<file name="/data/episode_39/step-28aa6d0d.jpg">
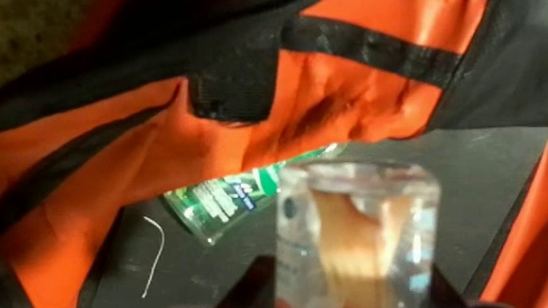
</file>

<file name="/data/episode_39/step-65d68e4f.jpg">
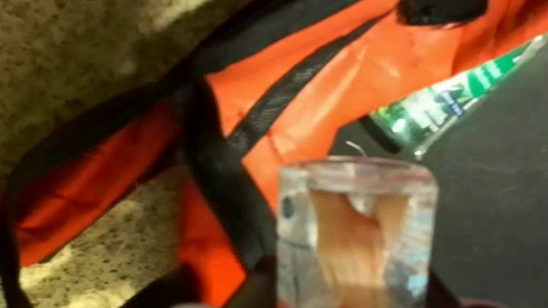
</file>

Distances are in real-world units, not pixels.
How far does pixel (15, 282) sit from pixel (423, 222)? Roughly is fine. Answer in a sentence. The segment joining pixel (423, 222) and pixel (15, 282) has a length of 205 mm.
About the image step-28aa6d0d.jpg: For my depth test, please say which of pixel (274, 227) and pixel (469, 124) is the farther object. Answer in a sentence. Of pixel (274, 227) and pixel (469, 124), the more remote from the camera is pixel (274, 227).
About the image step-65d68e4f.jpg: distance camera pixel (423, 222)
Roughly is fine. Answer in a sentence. From where the picture was taken, pixel (423, 222) is about 138 mm away.
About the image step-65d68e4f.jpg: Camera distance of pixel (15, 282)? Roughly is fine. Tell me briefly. Pixel (15, 282) has a depth from the camera of 277 mm.
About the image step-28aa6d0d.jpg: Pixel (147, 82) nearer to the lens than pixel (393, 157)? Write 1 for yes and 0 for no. 1
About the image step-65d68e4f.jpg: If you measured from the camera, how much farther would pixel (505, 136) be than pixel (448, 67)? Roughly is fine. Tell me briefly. Relative to pixel (448, 67), pixel (505, 136) is further back by 57 mm.
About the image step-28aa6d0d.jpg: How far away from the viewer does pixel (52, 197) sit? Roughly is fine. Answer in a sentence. From the look of it, pixel (52, 197) is 262 mm from the camera.
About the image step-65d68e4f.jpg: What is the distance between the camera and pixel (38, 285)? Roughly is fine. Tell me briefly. Pixel (38, 285) lies at roughly 327 mm from the camera.
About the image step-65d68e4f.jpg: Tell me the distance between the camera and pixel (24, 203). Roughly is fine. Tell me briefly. The camera sees pixel (24, 203) at a depth of 288 mm.
